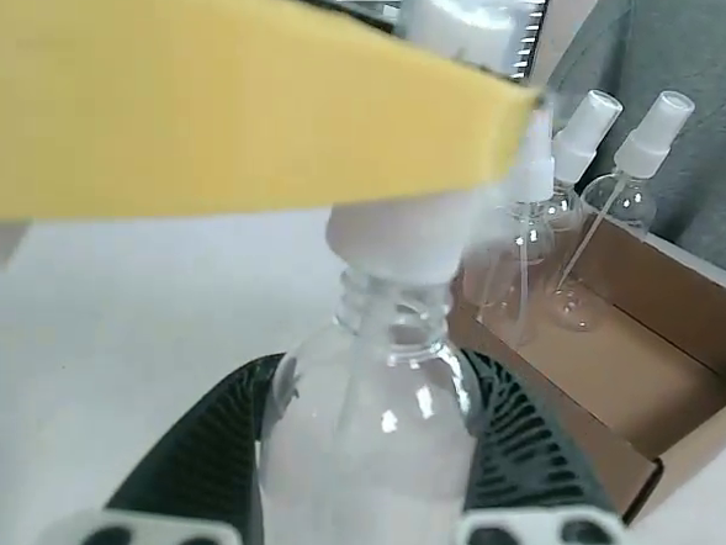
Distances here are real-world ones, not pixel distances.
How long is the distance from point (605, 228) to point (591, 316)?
70 millimetres

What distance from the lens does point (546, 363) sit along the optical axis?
0.349m

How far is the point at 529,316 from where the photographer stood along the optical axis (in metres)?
0.378

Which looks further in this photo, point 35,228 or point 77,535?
point 35,228

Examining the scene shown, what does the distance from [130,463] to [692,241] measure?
458 millimetres

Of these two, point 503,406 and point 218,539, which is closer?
point 218,539

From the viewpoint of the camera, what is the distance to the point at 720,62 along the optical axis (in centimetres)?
41.8

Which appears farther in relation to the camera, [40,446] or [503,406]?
[40,446]

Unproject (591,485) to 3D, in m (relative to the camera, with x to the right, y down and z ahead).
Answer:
(0.035, 0.033, 0.085)

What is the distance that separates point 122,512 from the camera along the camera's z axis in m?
0.078

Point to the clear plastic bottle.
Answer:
[365,474]

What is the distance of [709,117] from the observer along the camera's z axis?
0.434 m

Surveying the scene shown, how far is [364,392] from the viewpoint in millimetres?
101

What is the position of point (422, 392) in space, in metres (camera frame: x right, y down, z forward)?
(0.011, 0.022, 0.101)

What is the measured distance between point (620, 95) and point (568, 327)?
24.6cm

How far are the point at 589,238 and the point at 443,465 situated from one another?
0.285 metres

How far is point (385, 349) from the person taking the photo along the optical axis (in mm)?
98

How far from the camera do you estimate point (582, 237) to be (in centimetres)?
35.2
